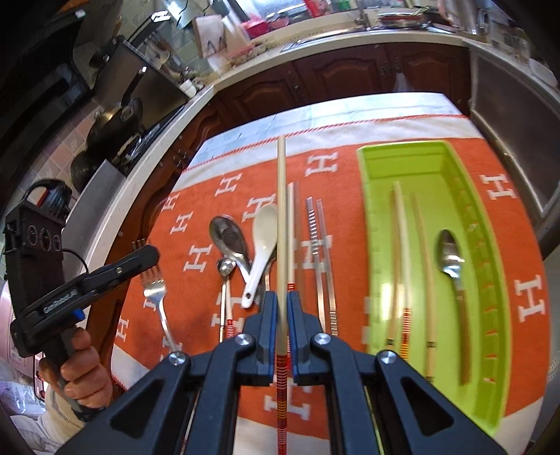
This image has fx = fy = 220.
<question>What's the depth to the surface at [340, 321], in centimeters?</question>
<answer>Roughly 18.5 cm.</answer>
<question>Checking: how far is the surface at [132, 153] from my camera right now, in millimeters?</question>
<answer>The surface at [132, 153] sits about 580 mm away.</answer>
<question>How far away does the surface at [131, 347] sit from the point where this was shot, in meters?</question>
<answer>Maybe 0.273 m.</answer>
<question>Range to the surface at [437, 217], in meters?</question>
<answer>About 0.189 m.</answer>
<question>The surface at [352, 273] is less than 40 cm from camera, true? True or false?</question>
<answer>True</answer>
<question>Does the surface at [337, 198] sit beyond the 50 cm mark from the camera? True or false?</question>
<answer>False</answer>
